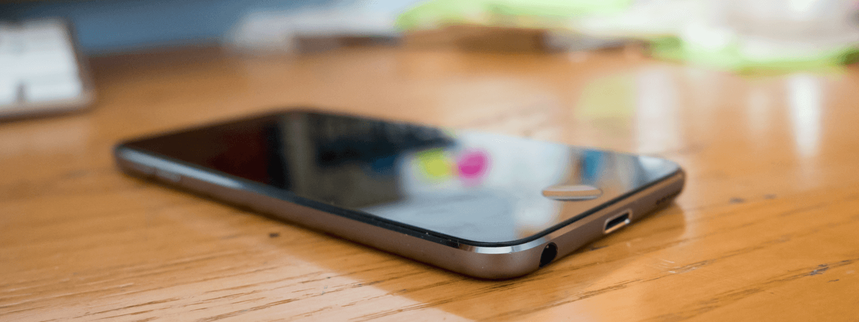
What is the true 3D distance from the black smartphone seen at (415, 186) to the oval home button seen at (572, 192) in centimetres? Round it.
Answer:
3
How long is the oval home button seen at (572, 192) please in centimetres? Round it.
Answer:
1
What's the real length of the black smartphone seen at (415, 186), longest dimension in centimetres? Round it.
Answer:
11
